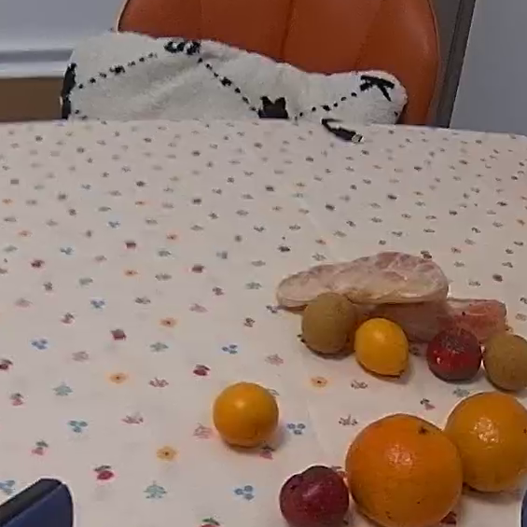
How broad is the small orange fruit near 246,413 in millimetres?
27 mm
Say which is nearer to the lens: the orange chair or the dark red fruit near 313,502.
the dark red fruit
